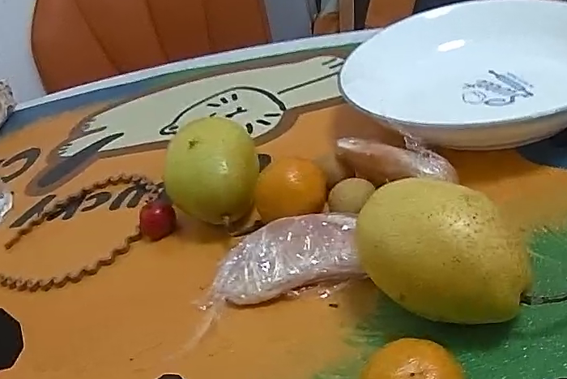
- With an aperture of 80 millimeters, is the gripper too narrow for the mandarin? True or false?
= False
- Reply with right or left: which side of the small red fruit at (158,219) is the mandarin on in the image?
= right
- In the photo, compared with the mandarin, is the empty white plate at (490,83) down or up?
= up
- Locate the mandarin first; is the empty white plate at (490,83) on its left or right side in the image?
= right
